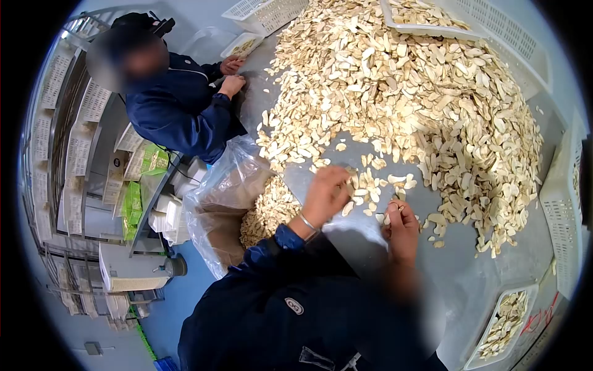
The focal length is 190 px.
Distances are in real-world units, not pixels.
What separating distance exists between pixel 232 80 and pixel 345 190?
1.923 ft

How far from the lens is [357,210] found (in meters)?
0.42

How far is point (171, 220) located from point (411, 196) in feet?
5.69

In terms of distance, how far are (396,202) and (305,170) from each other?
0.824 feet

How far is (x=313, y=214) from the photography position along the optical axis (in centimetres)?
36.6

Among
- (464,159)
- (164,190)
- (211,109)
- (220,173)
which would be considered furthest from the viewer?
(164,190)

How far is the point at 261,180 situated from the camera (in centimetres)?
85.3

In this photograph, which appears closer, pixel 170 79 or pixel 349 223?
pixel 349 223

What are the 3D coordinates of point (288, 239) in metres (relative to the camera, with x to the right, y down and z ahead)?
(-0.037, 0.111, 0.358)

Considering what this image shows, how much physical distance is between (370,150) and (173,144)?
1.921ft

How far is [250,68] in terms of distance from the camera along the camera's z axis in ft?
2.39

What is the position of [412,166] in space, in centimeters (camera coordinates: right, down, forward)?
(24.9, -4.0, 39.6)

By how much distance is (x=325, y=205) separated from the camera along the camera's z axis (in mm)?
364

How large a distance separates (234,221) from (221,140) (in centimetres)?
46.0

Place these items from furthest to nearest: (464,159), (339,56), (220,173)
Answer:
(220,173), (339,56), (464,159)

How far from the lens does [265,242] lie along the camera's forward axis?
15.06 inches

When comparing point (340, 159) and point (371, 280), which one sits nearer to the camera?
point (371, 280)

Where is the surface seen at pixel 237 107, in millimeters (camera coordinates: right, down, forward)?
(-279, -301, 678)

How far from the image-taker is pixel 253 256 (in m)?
0.37

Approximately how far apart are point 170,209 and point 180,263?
3.144 ft

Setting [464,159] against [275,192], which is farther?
[275,192]

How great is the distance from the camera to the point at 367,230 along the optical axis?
40.2cm

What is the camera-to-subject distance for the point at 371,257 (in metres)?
0.39
